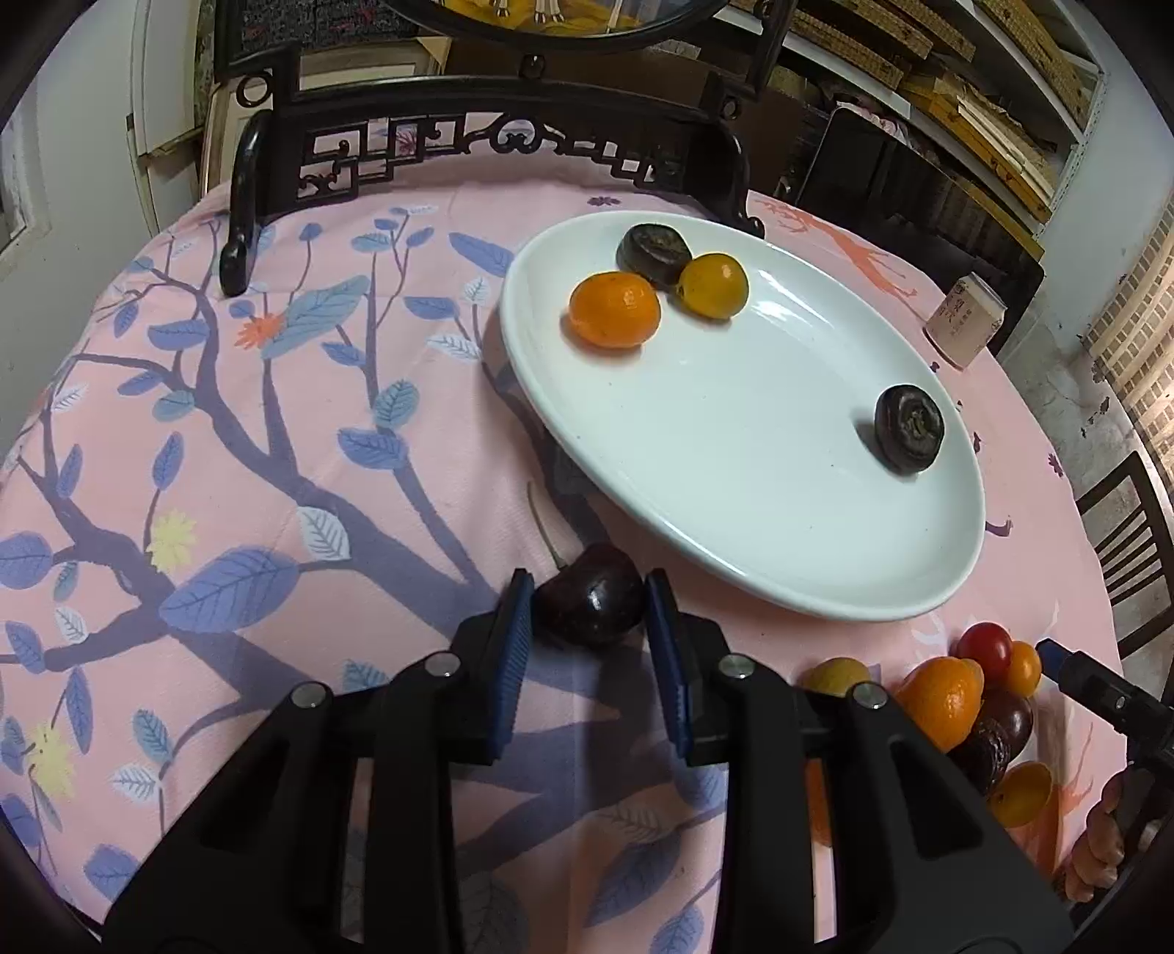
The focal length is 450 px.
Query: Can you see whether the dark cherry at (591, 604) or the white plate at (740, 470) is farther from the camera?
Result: the white plate
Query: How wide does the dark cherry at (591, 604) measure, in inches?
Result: 1.2 inches
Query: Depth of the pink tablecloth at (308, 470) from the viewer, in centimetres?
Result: 13.4 centimetres
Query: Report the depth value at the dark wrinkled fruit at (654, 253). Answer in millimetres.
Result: 218 millimetres
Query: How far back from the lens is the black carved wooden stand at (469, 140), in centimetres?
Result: 24.0 centimetres
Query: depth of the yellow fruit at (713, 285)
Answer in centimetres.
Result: 20.8 centimetres
